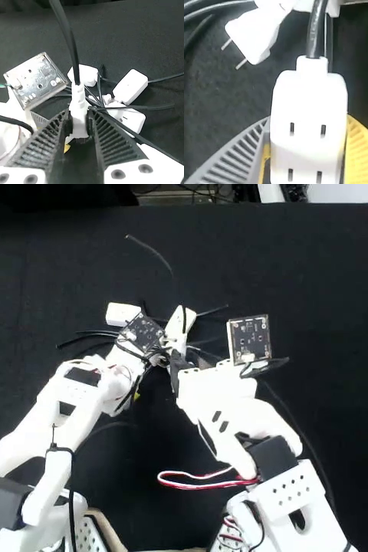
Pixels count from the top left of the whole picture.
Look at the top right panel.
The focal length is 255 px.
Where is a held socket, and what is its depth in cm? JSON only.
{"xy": [309, 116], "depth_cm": 10.3}
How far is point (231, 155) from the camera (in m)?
0.094
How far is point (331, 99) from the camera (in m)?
0.102
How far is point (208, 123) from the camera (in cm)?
14.6
